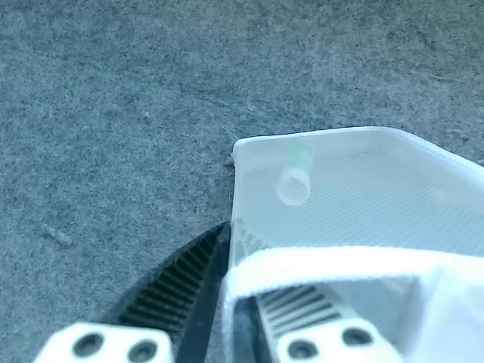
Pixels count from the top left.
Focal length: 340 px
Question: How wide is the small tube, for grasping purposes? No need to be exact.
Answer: 2 centimetres.

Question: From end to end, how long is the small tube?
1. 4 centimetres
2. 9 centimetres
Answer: 1

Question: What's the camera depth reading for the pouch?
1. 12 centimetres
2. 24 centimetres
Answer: 2

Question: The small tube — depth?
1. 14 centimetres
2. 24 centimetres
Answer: 2

